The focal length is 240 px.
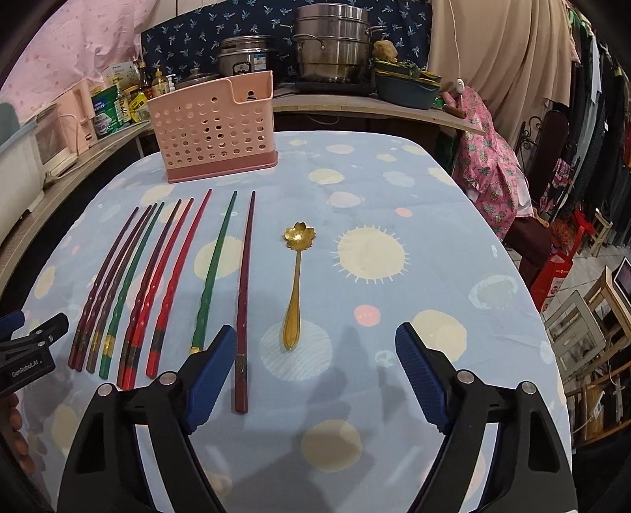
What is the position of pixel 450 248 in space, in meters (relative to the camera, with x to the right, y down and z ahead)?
(0.135, -0.017, 0.222)

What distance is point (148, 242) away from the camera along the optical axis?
23.1 centimetres

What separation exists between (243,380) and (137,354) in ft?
0.307

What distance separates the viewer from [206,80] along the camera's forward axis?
2.122 ft

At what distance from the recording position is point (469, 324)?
6.45 inches

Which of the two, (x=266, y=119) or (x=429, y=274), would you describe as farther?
(x=266, y=119)

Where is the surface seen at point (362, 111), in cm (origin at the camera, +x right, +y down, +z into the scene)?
(12.3, -42.1, 56.5)

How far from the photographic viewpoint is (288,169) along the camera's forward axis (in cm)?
33.0

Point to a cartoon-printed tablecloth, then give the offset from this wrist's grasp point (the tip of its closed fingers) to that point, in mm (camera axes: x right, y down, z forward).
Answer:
(394, 197), offset (93, -119, 151)

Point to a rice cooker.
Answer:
[245,55]

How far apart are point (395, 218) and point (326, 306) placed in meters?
0.132

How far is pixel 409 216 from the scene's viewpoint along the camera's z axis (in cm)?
25.3

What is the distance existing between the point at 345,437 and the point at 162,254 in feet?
0.747

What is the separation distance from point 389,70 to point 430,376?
2.741 feet

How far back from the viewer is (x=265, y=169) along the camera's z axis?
1.091 feet

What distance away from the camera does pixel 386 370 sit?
0.477 ft

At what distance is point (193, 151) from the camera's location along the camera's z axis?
0.980 feet

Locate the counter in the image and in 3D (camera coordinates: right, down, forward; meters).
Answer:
[374, 104], at (0.172, -0.480, 0.604)

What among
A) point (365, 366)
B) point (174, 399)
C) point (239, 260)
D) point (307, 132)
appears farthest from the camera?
point (307, 132)

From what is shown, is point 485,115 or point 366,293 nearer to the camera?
point 366,293
